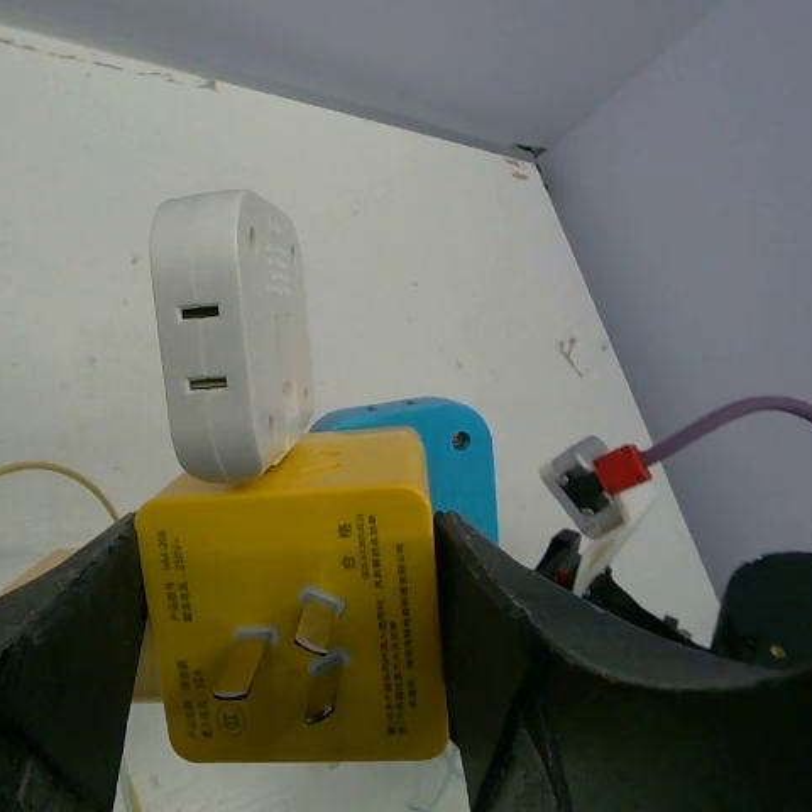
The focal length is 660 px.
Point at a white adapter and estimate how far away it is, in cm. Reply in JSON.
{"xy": [230, 330], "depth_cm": 11.5}
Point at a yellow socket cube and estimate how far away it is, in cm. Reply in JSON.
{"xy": [291, 618], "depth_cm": 13.0}
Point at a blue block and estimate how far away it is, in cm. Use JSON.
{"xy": [450, 447], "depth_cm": 19.6}
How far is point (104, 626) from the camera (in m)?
0.11
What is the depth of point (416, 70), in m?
0.66
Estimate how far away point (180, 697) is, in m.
0.14
